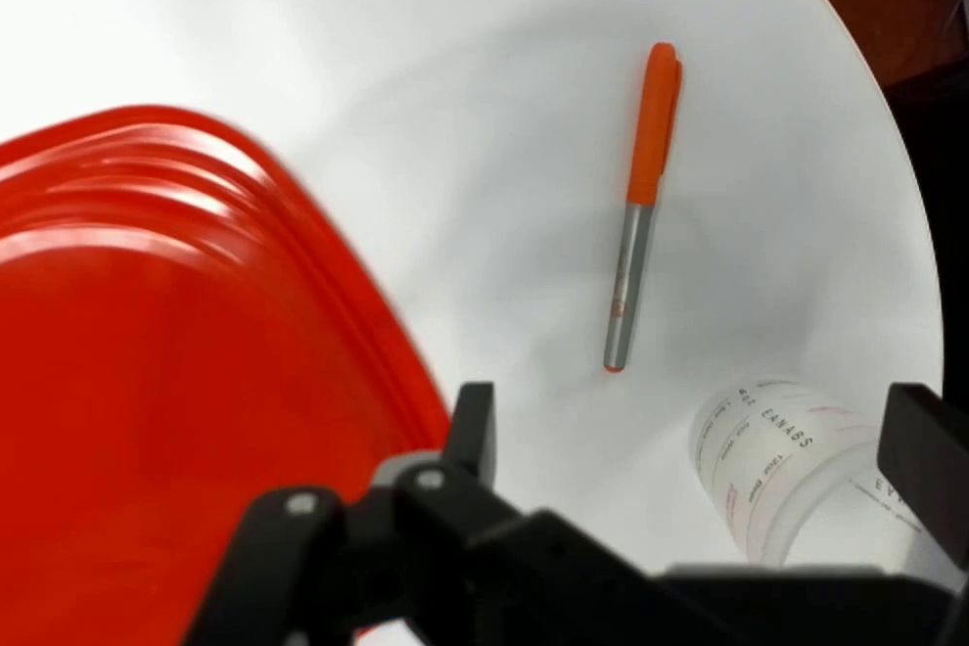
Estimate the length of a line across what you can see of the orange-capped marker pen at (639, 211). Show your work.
Physical size ≈ 14.0 cm
Edge pixels: (612, 371), (668, 44)
Apparent size = √((668 − 612)² + (371 − 44)²) = 332 px
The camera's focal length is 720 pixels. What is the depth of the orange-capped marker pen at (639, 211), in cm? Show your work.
Distance = focal length × physical size / apparent size = 720 × 14.0 / 332 = 30.4 cm
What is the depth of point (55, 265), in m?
0.26
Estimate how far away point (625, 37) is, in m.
0.29
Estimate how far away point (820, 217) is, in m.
0.33
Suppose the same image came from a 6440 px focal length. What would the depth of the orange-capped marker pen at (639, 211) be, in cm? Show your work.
Distance = focal length × physical size / apparent size = 6440 × 14.0 / 332 = 271.6 cm
